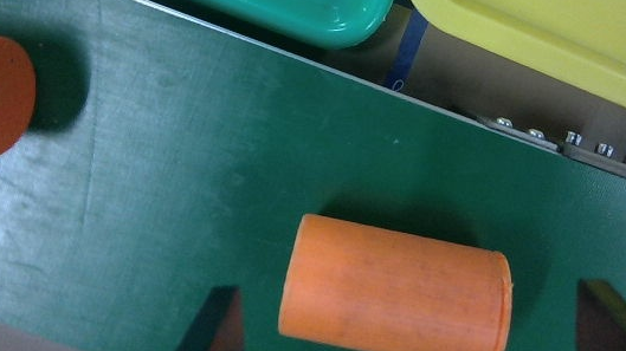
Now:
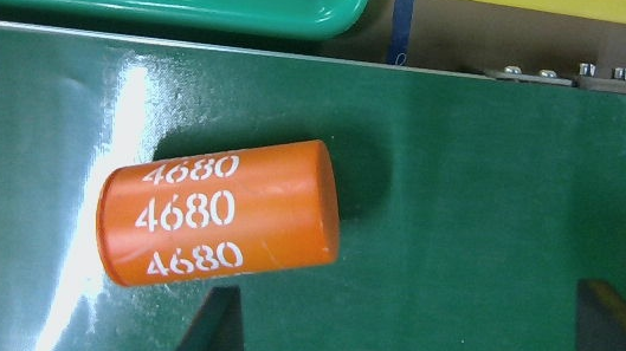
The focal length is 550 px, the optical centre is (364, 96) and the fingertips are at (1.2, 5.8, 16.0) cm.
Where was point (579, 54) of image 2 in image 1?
[566, 122]
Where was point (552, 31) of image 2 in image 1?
[547, 94]
